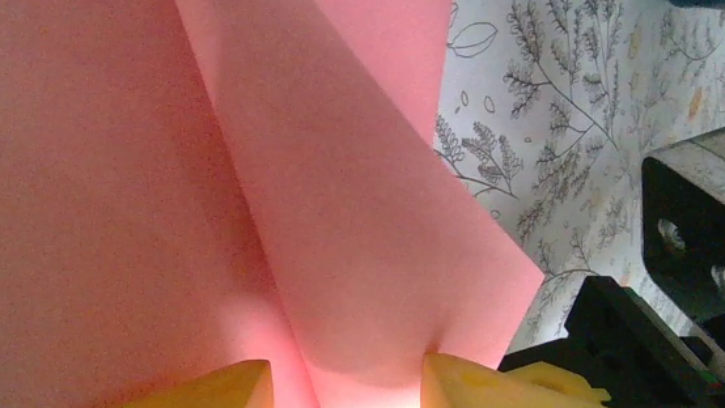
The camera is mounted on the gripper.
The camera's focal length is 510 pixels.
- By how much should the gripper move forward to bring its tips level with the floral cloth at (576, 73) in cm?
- 11.3 cm more.
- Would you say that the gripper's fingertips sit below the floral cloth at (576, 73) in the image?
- Yes.
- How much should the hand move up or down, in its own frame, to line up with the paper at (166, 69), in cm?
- It's 5.5 cm up in the gripper's frame.
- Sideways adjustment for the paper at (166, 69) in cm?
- About 2.9 cm left.
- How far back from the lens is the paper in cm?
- About 7.9 cm from the camera.
